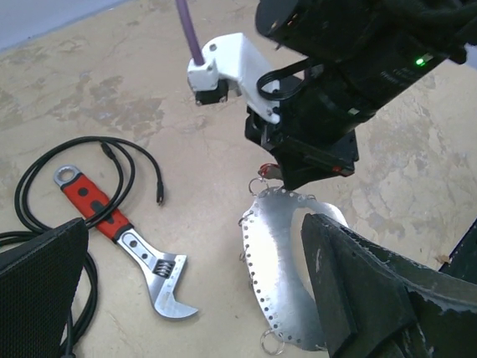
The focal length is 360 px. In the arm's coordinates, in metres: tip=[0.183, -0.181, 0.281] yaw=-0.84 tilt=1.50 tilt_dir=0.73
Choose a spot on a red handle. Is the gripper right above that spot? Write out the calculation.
Red handle: pixel (89, 199)
Going straight down, the gripper lands at: (204, 346)
Gap right in the picture ≈ -0.143 m
Gap up in the picture ≈ 0.160 m
Picture right, in the arm's axes = (cos(yaw), sin(yaw)) = (cos(-0.84), sin(-0.84)) = (0.667, -0.745)
Picture up, in the arm's axes = (-sin(yaw), cos(yaw)) = (0.745, 0.667)
Move = gap right × picture right + gap up × picture up = -0.143 × (0.667, -0.745) + 0.160 × (0.745, 0.667) = (0.024, 0.213) m
Goal = tip + move = (0.183, -0.181) + (0.024, 0.213) = (0.207, 0.032) m
Distance to move = √(0.024² + 0.213²) = 0.214 m
Lined up (within 0.02 m)? 0.214 ≥ 0.02, so no
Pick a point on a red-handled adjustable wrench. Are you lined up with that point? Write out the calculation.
Red-handled adjustable wrench: pixel (161, 265)
Going straight down, the gripper lands at: (204, 346)
Gap right in the picture ≈ -0.050 m
Gap up in the picture ≈ 0.079 m
Picture right, in the arm's axes = (cos(yaw), sin(yaw)) = (cos(-0.84), sin(-0.84)) = (0.667, -0.745)
Picture up, in the arm's axes = (-sin(yaw), cos(yaw)) = (0.745, 0.667)
Move = gap right × picture right + gap up × picture up = -0.050 × (0.667, -0.745) + 0.079 × (0.745, 0.667) = (0.026, 0.090) m
Goal = tip + move = (0.183, -0.181) + (0.026, 0.090) = (0.209, -0.091) m
Distance to move = √(0.026² + 0.090²) = 0.094 m
Lined up (within 0.02 m)? 0.094 ≥ 0.02, so no
